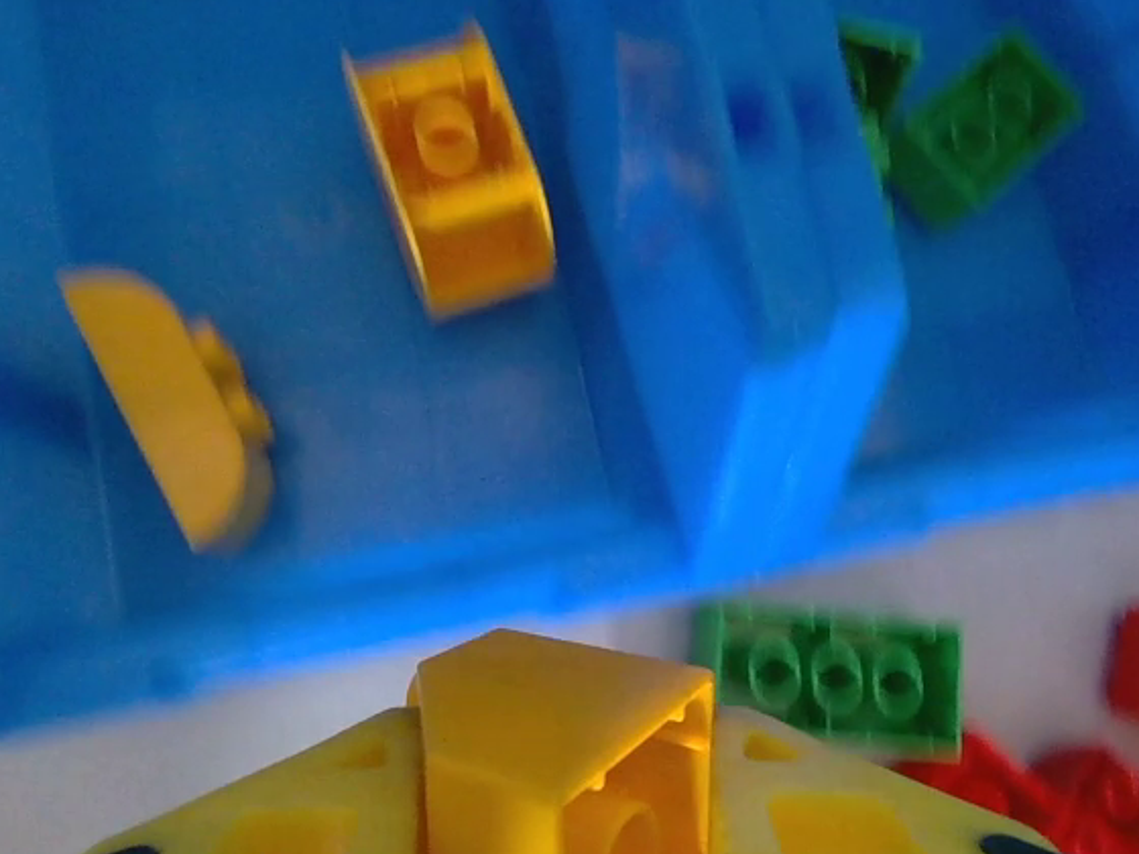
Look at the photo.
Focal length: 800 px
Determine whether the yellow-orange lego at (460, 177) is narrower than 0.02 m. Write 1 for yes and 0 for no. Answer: 0
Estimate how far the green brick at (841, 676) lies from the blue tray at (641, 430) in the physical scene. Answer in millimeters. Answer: Approximately 83 mm.
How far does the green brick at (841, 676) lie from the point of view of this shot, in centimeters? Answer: The camera is 19.7 cm from the green brick at (841, 676).
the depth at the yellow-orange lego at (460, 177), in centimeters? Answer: Roughly 18.2 cm.
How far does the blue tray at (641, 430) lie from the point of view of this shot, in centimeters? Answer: It's roughly 17.2 cm from the lens.
